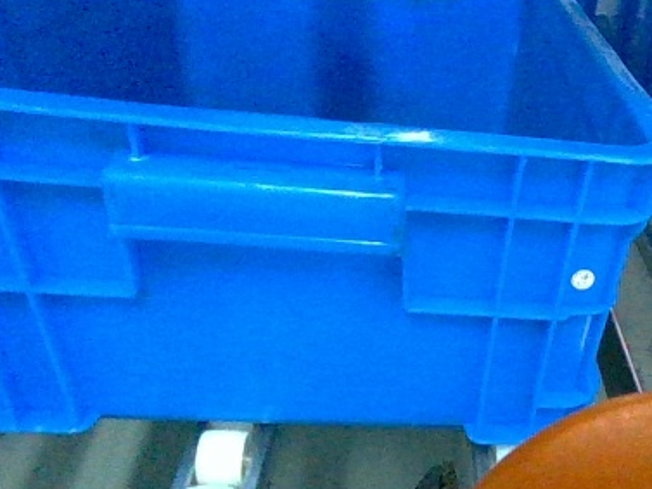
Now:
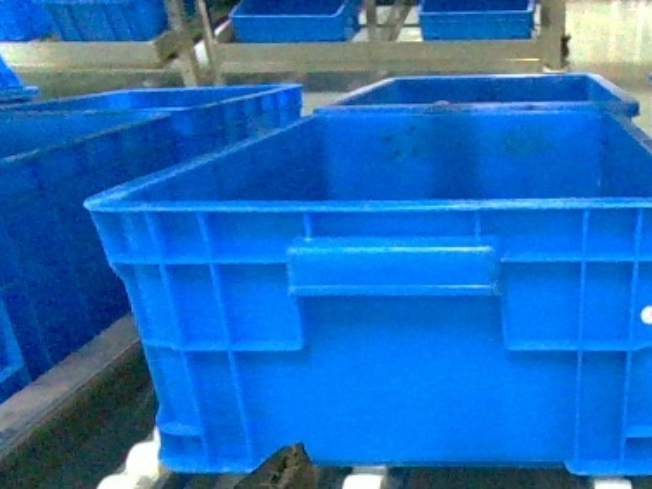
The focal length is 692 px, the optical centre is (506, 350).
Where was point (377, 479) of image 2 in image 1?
[241, 437]
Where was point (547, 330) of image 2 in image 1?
[457, 292]
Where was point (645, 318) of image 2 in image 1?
[576, 283]
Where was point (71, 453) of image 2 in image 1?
out of view
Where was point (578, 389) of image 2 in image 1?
[489, 360]
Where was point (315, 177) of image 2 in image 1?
[157, 7]
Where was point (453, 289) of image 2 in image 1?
[341, 243]
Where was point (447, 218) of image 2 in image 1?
[335, 147]
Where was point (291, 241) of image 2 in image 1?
[109, 157]
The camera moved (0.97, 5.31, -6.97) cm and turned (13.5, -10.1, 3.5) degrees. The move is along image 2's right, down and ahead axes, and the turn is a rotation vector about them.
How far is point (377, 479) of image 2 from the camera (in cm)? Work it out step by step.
Match in image 1: (241, 437)
Lens distortion: small
With the camera's turn undone = (241, 437) rotated by (-13.5, 10.1, -3.5) degrees = (373, 615)
Shift in y = 615 − 479 = 136 px
Pixels from centre = 615 − 350 = 265 px
Depth = (focal length × move down − pixels from centre × move ahead) ÷ shift = (692 × 5.31 − 265 × (-6.97)) ÷ 136 = (3674.52 − (-1847.05)) ÷ 136 = 5521.57 ÷ 136 = 40.6 cm
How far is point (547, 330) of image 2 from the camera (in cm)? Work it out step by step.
Match in image 1: (457, 292)
Lens distortion: small
With the camera's turn undone = (457, 292) rotated by (-13.5, 10.1, -3.5) degrees = (582, 456)
Shift in y = 456 − 330 = 126 px
Pixels from centre = 456 − 350 = 106 px
Depth = (focal length × move down − pixels from centre × move ahead) ÷ shift = (692 × 5.31 − 106 × (-6.97)) ÷ 126 = (3674.52 − (-738.82)) ÷ 126 = 4413.34 ÷ 126 = 35.0 cm
